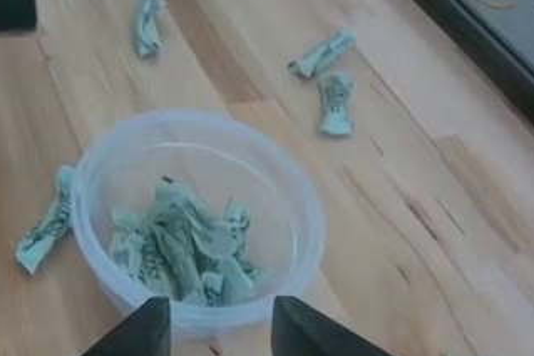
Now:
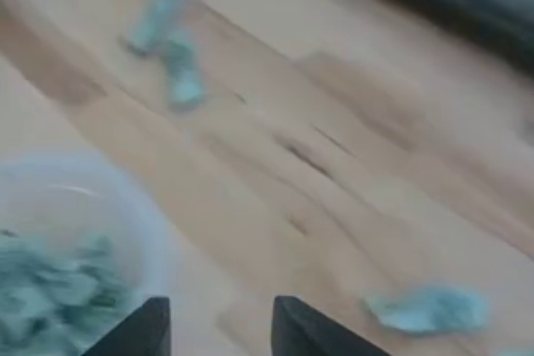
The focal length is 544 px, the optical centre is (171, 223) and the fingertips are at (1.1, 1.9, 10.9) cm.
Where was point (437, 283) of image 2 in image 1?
out of view
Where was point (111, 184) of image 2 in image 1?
[273, 162]
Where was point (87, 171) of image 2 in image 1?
[254, 143]
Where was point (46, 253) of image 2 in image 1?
[196, 205]
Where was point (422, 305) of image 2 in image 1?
out of view
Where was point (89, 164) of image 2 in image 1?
[256, 136]
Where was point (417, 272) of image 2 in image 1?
[497, 352]
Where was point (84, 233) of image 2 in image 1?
[232, 202]
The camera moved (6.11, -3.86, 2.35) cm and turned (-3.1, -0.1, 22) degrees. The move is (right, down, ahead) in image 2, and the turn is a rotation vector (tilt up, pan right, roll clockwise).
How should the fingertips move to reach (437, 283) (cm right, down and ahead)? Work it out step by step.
Match in image 1: out of view, so can't triangulate
Depth ≈ 24.7 cm
Right of the camera = (x - centre x) * depth / focal length = (437 - 171) * 24.7 / 544 = 12.1 cm
Down from the camera = (y - centre y) * depth / focal length = (283 - 223) * 24.7 / 544 = 2.7 cm
From the fingertips = (right, down, depth) - fingertips = (12.1, 2.7, 24.7) - (1.1, 1.9, 10.9) = (11.0, 0.8, 13.8) cm
Is that point where the fingertips would close? no
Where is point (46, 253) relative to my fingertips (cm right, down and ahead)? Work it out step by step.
Match in image 1: (196, 205)
Lens distortion: small
With the camera's turn undone = (196, 205) rotated by (3.1, 0.1, -22) degrees = (183, 168)
Shift in x = 183 - 46 = 137 px
Pixels from centre = 183 - 171 = 12 px
Depth = (focal length * move right - pixels from centre * move ahead) / shift = (544 * 6.11 - 12 * 2.35) / 137 = (3323.84 - 28.2) / 137 = 3295.64 / 137 = 24.1 cm
Right of the camera = (x - centre x) * depth / focal length = (46 - 171) * 24.1 / 544 = -5.5 cm
Down from the camera = (y - centre y) * depth / focal length = (253 - 223) * 24.1 / 544 = 1.3 cm
From the fingertips = (right, down, depth) - fingertips = (-5.5, 1.3, 24.1) - (1.1, 1.9, 10.9) = (-6.6, -0.6, 13.2) cm
Is that point where the fingertips would close? no
